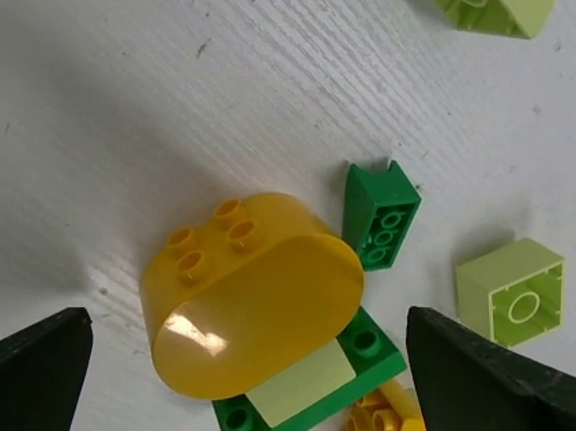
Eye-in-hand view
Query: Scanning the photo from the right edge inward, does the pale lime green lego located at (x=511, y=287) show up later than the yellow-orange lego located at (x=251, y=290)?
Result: No.
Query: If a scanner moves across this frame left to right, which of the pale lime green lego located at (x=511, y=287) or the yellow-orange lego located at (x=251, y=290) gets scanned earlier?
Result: The yellow-orange lego.
